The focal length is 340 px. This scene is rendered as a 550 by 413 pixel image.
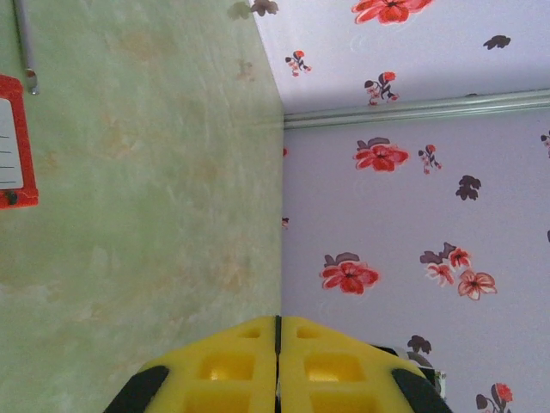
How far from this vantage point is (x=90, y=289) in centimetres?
17.3

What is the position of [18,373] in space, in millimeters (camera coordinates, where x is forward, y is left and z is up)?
(133, 102, -67)

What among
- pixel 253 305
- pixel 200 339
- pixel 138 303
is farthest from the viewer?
pixel 253 305

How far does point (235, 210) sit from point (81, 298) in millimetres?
250

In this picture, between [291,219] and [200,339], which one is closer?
[200,339]

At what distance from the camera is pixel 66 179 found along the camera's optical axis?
6.33 inches

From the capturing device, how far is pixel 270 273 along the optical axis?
1.910 ft

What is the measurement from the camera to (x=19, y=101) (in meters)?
0.12

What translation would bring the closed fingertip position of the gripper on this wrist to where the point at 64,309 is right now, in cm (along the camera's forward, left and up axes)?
(6.1, 9.9, -1.8)

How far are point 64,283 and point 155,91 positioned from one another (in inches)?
5.83

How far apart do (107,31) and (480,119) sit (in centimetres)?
77.6

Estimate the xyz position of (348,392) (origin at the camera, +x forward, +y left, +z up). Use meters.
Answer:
(0.057, -0.013, -0.032)

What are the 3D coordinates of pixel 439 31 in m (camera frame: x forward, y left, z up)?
(0.565, -0.278, 0.295)

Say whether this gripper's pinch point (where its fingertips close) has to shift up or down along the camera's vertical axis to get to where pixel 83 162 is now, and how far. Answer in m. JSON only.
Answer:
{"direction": "up", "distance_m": 0.052}

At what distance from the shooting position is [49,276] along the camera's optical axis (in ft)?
0.49

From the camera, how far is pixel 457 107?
734 millimetres

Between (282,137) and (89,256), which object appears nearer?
(89,256)

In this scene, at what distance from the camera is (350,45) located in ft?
1.96

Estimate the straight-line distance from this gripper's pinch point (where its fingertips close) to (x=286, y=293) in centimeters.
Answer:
63.8

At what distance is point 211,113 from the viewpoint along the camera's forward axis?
349mm

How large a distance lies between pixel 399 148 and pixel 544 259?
0.35 meters

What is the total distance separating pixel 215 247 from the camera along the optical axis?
342 mm

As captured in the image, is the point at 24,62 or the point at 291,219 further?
the point at 291,219

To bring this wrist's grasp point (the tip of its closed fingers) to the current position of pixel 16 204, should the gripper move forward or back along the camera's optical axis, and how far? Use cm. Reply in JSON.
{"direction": "forward", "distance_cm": 1.9}

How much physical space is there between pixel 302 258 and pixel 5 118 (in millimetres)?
651

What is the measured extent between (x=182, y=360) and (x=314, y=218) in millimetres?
693

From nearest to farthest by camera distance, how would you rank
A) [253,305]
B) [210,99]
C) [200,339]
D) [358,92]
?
1. [200,339]
2. [210,99]
3. [253,305]
4. [358,92]
